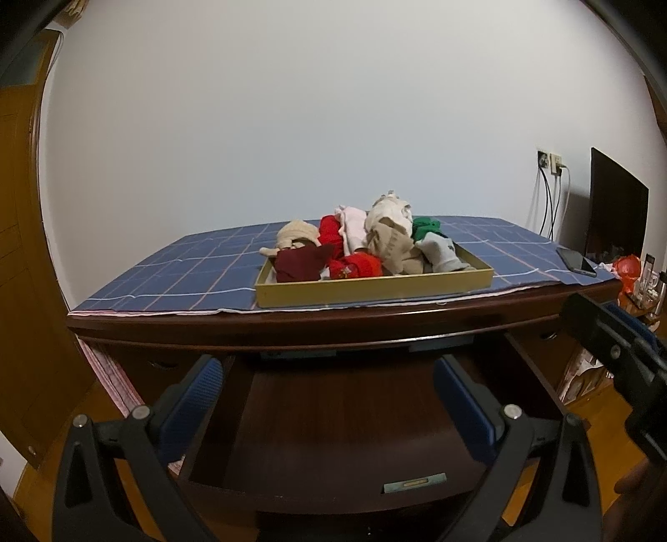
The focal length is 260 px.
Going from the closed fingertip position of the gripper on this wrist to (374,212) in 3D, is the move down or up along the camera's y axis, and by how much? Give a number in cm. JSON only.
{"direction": "up", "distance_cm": 14.5}

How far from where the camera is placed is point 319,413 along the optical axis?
12.59 inches

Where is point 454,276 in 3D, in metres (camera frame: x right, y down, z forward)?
(0.151, -0.011, 0.275)

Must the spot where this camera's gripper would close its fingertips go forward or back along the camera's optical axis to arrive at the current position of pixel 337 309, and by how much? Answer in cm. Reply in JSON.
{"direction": "forward", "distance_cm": 15.5}

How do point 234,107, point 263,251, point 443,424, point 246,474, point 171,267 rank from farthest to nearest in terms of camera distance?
1. point 234,107
2. point 171,267
3. point 263,251
4. point 443,424
5. point 246,474

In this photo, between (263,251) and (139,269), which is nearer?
(263,251)

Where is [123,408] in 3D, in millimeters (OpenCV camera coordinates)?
(-505, 307, 426)

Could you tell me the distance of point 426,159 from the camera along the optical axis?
70.3 centimetres

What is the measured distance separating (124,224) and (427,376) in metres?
1.150

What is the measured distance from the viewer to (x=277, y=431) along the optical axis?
0.293 metres

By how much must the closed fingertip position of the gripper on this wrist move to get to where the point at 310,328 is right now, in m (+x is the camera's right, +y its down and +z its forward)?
(-0.018, 0.014, 0.153)

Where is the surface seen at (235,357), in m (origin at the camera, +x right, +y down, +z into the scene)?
(-0.122, 0.098, 0.321)

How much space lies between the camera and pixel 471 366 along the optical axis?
36.1 centimetres

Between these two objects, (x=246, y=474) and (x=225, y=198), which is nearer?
(x=246, y=474)

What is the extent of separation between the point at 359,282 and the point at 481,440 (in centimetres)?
22.5

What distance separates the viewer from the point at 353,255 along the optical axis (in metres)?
0.321

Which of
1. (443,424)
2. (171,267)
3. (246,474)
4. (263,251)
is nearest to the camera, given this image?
(246,474)

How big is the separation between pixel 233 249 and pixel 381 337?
1.317ft

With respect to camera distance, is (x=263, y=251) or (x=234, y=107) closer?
(x=263, y=251)

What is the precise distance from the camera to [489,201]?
0.748 m

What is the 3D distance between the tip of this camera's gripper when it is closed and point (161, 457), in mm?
95

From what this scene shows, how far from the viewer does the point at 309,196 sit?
76.8 centimetres

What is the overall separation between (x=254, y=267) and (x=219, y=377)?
337 millimetres

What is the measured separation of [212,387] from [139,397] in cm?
59.1

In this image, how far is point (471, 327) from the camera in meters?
0.289

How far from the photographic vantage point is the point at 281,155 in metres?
0.709

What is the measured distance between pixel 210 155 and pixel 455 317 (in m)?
0.826
